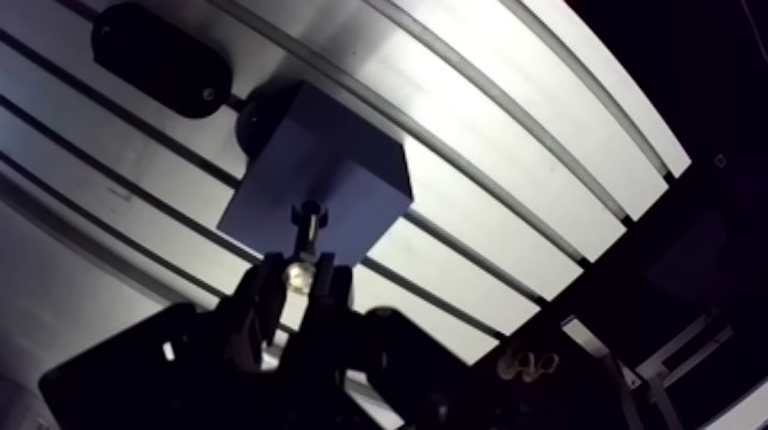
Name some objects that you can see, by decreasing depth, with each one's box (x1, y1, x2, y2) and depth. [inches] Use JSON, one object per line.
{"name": "black oval plate", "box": [91, 3, 232, 118], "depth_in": 9.0}
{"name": "dark blue box", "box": [218, 83, 413, 265], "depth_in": 7.7}

